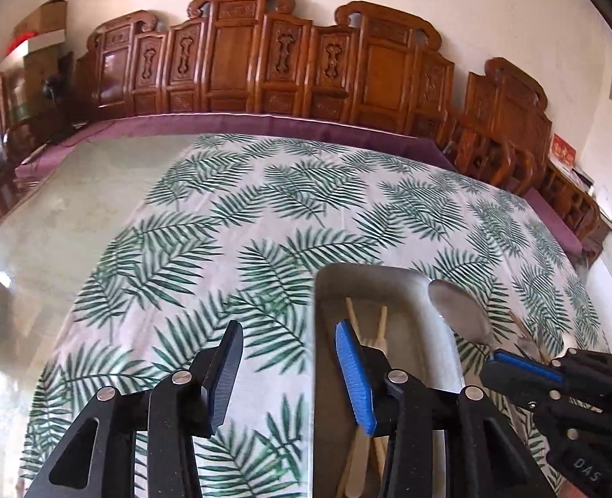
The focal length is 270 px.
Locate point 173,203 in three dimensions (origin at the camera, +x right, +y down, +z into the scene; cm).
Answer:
(-19.6, -6.9, 35.5)

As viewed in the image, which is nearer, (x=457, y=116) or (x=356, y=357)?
(x=356, y=357)

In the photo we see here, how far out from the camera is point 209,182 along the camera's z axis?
0.403 meters

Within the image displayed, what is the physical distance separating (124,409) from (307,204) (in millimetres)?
355

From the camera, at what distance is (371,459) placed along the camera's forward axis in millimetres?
157

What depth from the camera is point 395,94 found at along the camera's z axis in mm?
1034

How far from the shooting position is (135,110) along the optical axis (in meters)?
1.049

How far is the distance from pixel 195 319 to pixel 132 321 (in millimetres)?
68

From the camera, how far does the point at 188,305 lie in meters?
0.239

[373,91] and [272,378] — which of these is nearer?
[272,378]

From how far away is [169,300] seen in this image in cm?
23.9

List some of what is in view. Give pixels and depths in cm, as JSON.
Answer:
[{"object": "grey tray", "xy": [420, 355], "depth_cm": 23.0}, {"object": "pale fork", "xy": [358, 459], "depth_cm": 15.7}, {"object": "metal spoon", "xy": [459, 312], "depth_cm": 13.0}]

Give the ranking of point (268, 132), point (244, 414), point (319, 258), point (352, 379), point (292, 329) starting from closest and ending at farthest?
point (352, 379) → point (244, 414) → point (292, 329) → point (319, 258) → point (268, 132)

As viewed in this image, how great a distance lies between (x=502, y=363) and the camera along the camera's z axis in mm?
105

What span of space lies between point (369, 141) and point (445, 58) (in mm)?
682

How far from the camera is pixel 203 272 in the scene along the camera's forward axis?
271 mm

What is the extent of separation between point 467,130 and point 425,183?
2.122 feet

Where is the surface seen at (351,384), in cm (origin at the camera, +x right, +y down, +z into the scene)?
(1.8, 5.2, 9.1)
